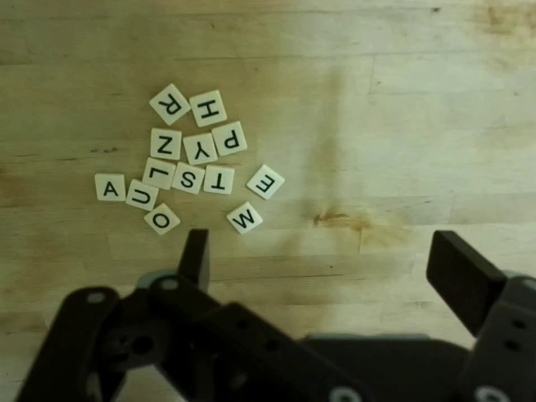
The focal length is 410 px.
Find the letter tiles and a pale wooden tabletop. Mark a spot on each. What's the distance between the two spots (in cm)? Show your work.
Letter tiles: pixel (200, 148), depth ≈ 25.8 cm
Pale wooden tabletop: pixel (439, 123), depth ≈ 25.5 cm
Difference across the image ≈ 14.9 cm
Depth difference = 25.8 - 25.5 = 0.3 cm
Distance = √(difference across the image² + depth difference²) = √(14.9² + 0.3²) = 14.9 cm
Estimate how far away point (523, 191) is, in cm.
27.6
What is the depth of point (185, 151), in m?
0.259
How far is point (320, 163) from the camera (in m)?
0.267
